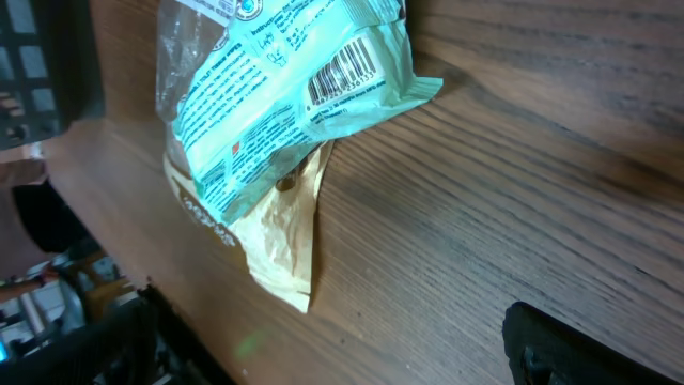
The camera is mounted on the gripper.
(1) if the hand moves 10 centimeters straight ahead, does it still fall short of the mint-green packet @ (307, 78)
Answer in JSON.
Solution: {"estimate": false}
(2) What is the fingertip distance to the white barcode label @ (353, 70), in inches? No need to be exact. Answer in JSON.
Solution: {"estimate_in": 3}
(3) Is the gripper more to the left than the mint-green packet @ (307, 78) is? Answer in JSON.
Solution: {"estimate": false}
